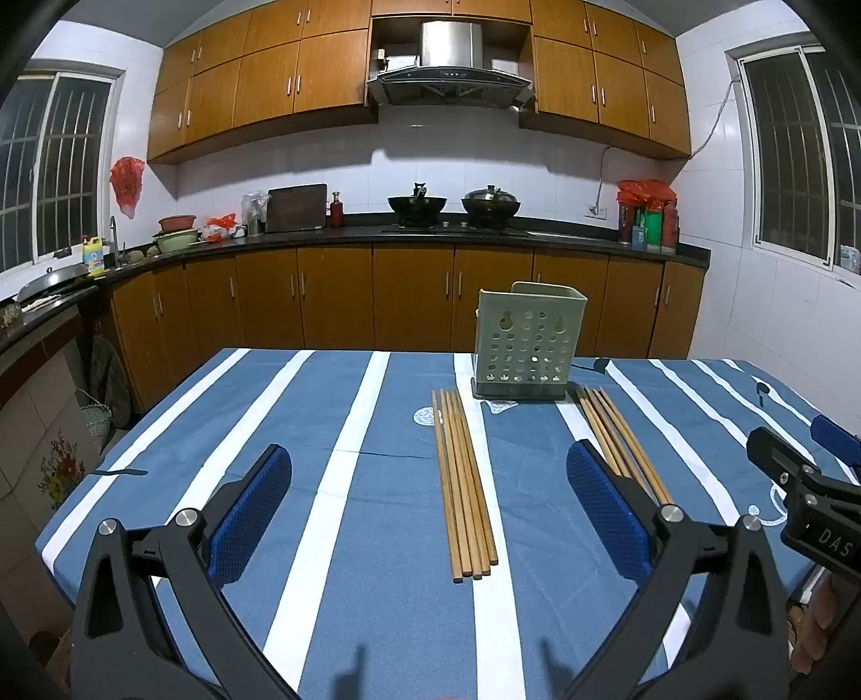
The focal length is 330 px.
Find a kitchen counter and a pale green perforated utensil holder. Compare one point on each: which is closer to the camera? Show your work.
Kitchen counter: pixel (431, 237), depth ≈ 144.2 cm
Pale green perforated utensil holder: pixel (525, 345), depth ≈ 39.7 cm
Comparison: 39.7 < 144.2
Closer to the camera: pale green perforated utensil holder
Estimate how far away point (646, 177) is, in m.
1.755
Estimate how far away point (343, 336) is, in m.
1.637
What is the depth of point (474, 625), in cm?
15.7
